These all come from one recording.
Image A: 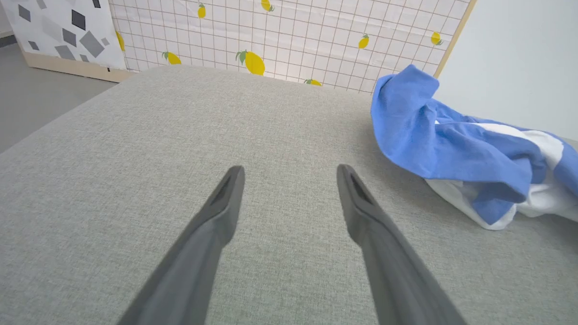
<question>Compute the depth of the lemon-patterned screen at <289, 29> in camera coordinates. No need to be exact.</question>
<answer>Approximately 81 cm.</answer>
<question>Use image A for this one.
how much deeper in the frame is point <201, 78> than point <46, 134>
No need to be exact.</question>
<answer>Approximately 14 cm.</answer>
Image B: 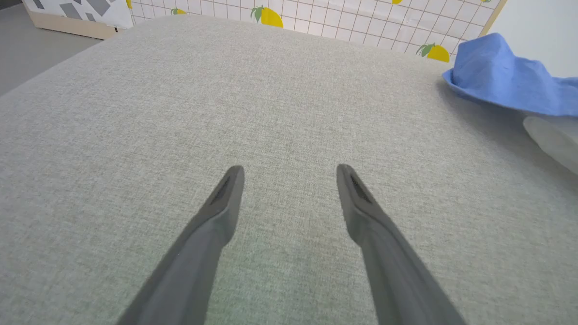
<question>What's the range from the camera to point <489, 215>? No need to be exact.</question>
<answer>Approximately 15 cm.</answer>
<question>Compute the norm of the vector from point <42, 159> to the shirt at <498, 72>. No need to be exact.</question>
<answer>Approximately 36 cm.</answer>
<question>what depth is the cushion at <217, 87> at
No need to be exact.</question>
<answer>Approximately 21 cm.</answer>
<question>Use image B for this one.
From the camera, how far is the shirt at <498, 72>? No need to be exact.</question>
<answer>Approximately 20 cm.</answer>
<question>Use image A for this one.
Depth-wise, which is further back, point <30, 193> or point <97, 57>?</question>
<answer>Point <97, 57>.</answer>
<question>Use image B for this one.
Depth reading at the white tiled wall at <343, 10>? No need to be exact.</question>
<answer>Approximately 73 cm.</answer>
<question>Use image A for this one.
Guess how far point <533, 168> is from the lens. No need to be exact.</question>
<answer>Approximately 22 cm.</answer>
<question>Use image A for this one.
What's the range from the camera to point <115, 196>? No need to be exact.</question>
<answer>Approximately 19 cm.</answer>
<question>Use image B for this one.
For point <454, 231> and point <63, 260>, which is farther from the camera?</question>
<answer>Point <454, 231>.</answer>
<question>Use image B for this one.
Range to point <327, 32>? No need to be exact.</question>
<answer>Approximately 78 cm.</answer>
